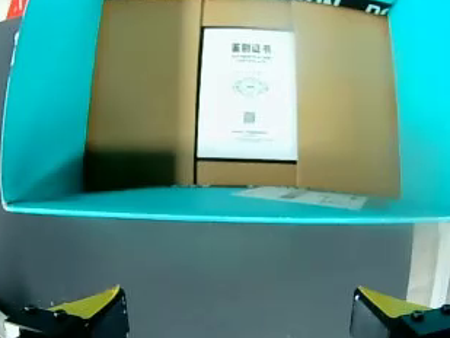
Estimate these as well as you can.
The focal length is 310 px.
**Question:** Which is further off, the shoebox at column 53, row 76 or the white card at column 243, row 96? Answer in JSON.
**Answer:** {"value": "white card"}

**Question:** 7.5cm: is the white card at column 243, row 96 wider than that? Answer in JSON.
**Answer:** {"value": true}

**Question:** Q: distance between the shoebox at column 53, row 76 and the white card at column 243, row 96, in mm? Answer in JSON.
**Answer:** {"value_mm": 213}

